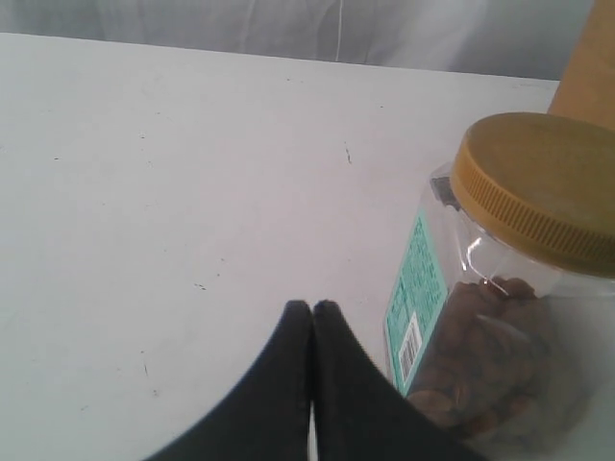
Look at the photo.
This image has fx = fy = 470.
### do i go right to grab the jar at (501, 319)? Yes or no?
Yes

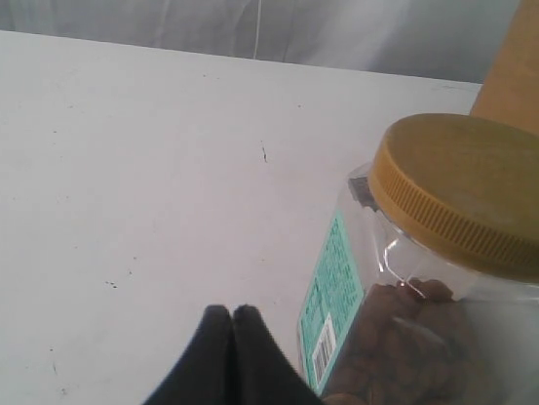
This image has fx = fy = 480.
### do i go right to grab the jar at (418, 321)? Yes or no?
Yes

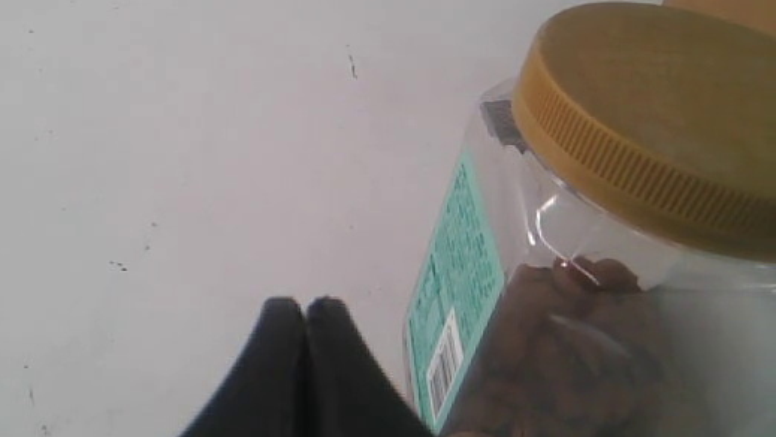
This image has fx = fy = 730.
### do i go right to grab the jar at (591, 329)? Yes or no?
Yes

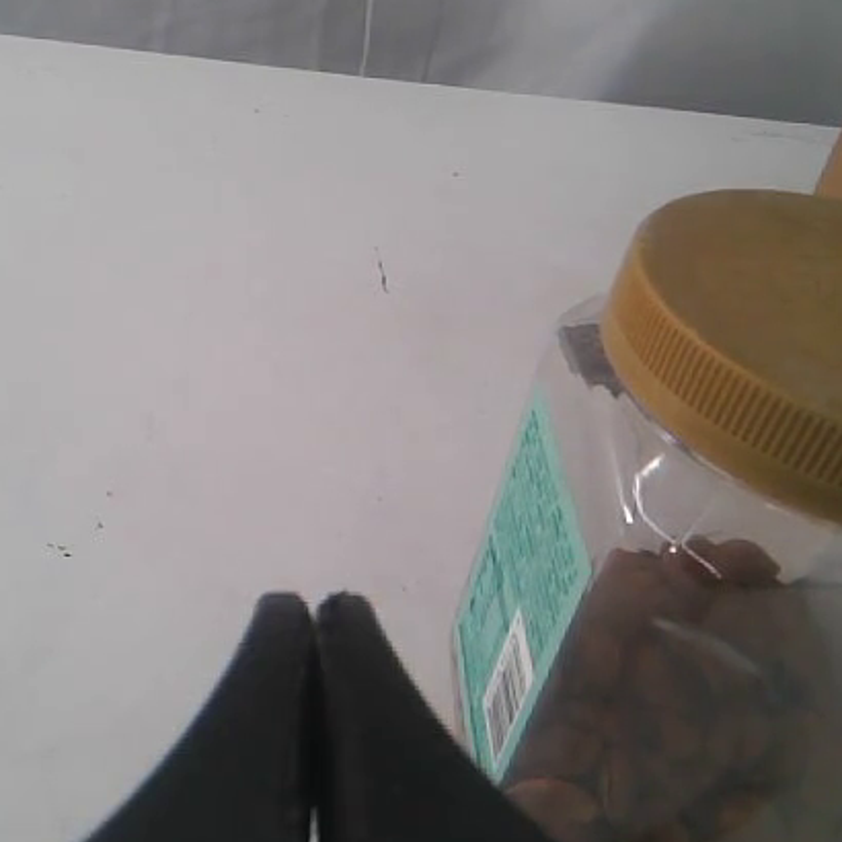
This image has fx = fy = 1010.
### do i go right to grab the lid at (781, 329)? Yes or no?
Yes

